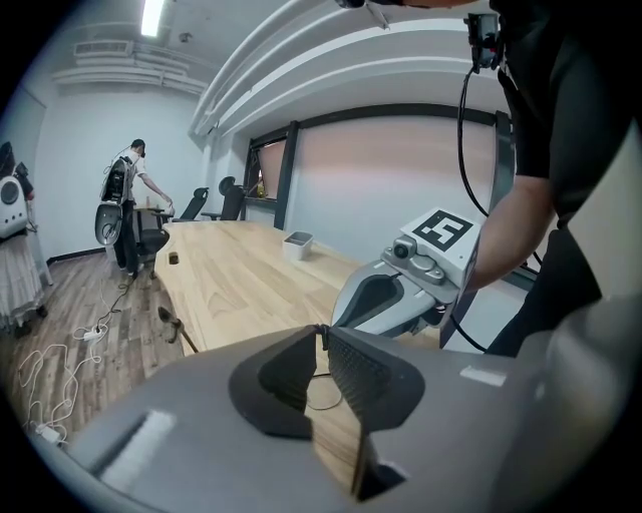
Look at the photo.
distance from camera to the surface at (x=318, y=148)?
About 122.0 centimeters
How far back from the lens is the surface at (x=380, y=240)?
About 102.5 centimeters
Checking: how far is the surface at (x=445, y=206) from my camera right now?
About 73.1 centimeters
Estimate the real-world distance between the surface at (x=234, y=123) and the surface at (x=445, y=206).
About 262.7 centimeters
